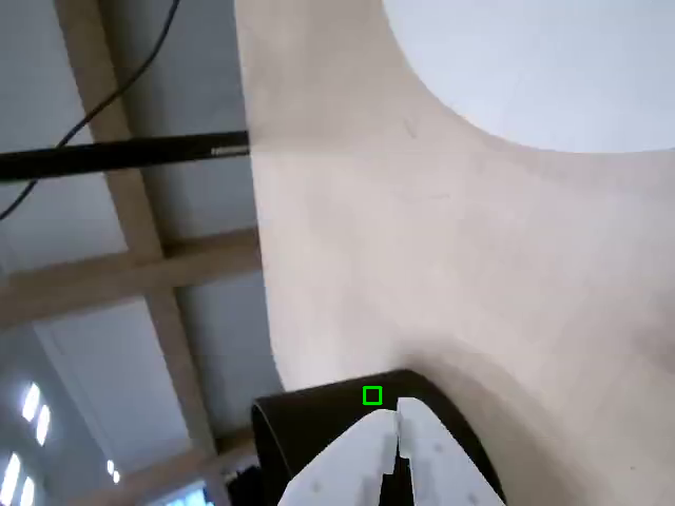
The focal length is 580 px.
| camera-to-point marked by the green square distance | 23.3 cm |
